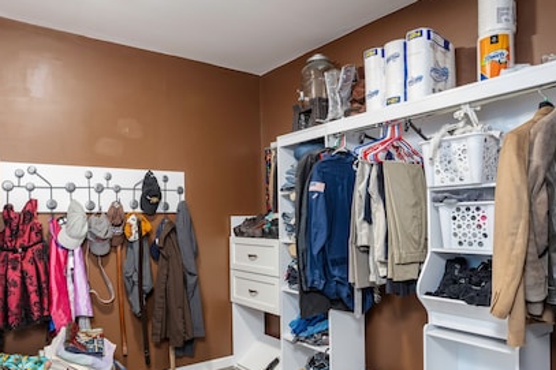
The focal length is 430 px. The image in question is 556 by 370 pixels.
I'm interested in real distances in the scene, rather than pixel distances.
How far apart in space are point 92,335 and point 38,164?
1168 millimetres

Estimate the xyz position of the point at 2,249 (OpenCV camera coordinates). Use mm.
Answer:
(-1665, 387, 2453)

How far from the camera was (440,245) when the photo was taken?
84.9 inches

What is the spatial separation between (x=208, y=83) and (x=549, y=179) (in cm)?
264

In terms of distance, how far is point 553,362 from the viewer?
2.04 meters

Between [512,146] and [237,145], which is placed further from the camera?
[237,145]

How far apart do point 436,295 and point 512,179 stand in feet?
2.18

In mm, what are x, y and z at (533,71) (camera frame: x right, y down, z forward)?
(1054, -464, 1909)

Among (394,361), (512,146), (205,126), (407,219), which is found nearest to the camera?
(512,146)

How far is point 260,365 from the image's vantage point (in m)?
3.32

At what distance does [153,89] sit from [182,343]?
194 cm

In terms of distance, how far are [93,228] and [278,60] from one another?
200cm

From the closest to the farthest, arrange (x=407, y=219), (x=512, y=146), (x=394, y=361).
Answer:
(x=512, y=146) < (x=407, y=219) < (x=394, y=361)

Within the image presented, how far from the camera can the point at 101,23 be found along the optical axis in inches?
113

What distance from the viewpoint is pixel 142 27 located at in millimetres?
2954

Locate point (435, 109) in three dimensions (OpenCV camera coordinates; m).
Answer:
(0.79, -0.37, 2.27)

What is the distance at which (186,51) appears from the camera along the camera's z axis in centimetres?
338

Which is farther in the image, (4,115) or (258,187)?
(258,187)

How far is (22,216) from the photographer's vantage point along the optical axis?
256 centimetres

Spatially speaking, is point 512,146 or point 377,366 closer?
point 512,146

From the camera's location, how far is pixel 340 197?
8.30ft

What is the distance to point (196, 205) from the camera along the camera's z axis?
3437 mm

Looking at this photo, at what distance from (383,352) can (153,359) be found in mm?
1665
